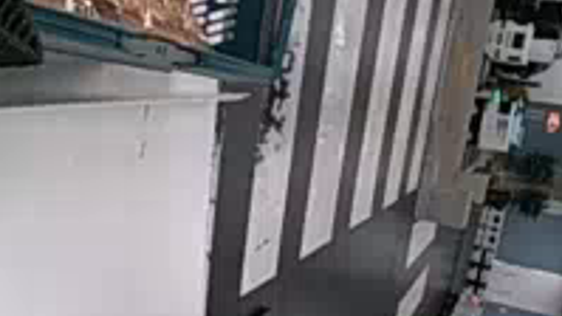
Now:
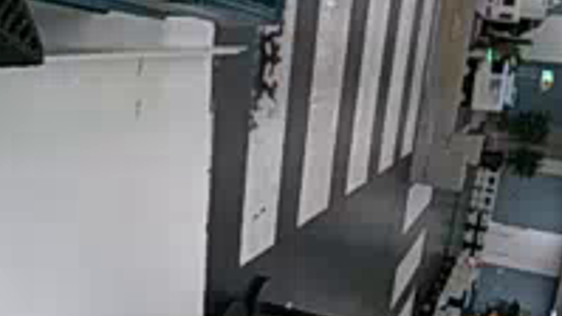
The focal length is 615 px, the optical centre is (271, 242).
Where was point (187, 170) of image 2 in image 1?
[188, 208]
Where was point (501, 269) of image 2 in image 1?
[504, 308]
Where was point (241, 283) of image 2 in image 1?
[241, 313]
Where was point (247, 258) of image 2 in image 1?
[247, 288]
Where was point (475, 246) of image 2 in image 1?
[479, 284]
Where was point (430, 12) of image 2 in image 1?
[439, 53]
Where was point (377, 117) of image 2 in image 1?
[382, 153]
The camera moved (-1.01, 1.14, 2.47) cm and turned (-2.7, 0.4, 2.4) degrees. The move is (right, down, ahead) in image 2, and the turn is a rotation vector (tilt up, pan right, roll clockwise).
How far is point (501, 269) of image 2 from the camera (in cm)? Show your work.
Match in image 1: (504, 308)
Lens distortion: small
Without the rotation = (504, 308) rotated by (2.7, -0.4, -2.4) degrees = (500, 269)
Parallax in x = 500 - 501 = -1 px, too small to triangulate
Depth by eye ≈ 1428.6 cm
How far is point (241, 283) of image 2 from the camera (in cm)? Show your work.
Match in image 1: (241, 313)
Lens distortion: small
Without the rotation = (241, 313) rotated by (2.7, -0.4, -2.4) degrees = (239, 285)
Parallax in x = 239 - 241 = -2 px, too small to triangulate
Depth by eye ≈ 288.6 cm
